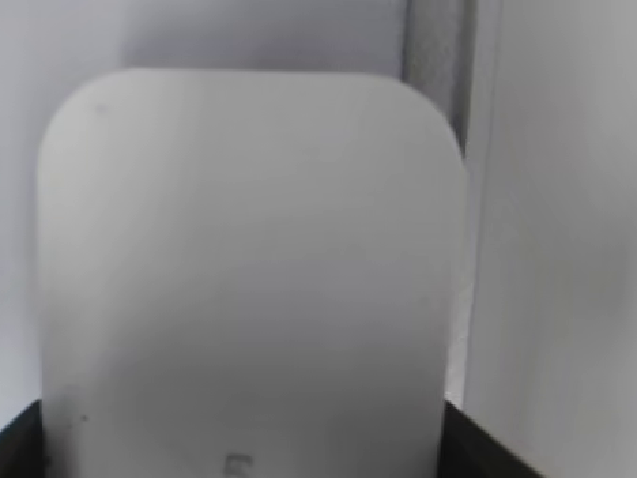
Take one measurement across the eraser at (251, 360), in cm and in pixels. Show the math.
True size ≈ 5.8 cm
Endpoints: (42, 360), (445, 360)
Apparent size = 445 - 42 = 403 px
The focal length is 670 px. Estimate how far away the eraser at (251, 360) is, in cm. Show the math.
Distance = focal length · true size / apparent size = 670 · 5.8 / 403 = 9.6 cm
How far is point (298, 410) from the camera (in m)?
0.097
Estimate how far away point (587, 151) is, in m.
0.146
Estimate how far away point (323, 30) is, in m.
0.141
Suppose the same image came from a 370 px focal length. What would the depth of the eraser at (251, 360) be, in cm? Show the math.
Distance = focal length · true size / apparent size = 370 · 5.8 / 403 = 5.3 cm
